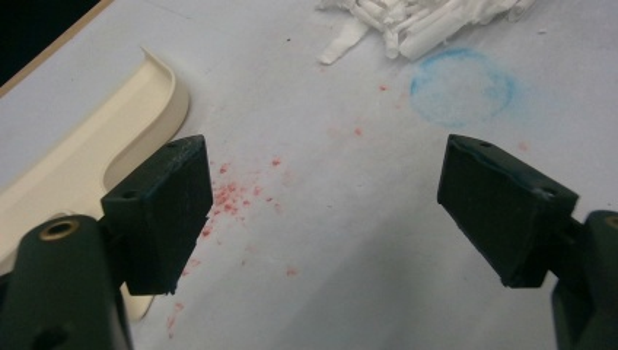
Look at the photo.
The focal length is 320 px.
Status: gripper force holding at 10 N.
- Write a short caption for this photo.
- A gripper hovers over a white surface marked with red specks and a blue ring.
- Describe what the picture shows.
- Two dark gripper fingers reach over a white tabletop with red specks, a faint blue ring, a pile of white pieces at the top and a cream-coloured curved object on the left.
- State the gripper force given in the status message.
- 10 N
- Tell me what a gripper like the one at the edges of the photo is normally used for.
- It is used for grasping, holding and moving objects.
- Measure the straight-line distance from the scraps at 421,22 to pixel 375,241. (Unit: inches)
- 5 in
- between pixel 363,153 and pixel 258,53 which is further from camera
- Pixel 258,53
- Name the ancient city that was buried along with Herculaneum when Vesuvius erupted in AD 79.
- Pompeii
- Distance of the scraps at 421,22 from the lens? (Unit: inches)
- 7 in
